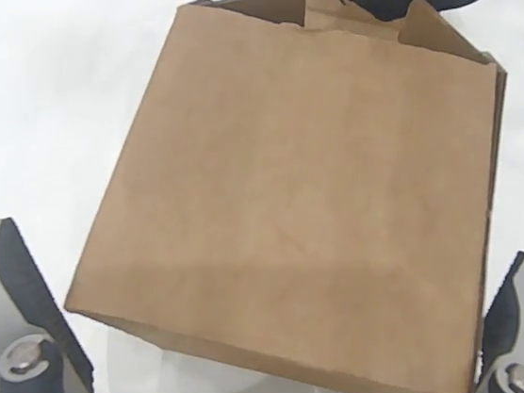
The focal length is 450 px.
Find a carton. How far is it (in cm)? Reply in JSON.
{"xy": [300, 201], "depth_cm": 9.9}
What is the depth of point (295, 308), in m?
0.092
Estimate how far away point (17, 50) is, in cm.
20.9
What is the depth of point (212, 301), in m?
0.092
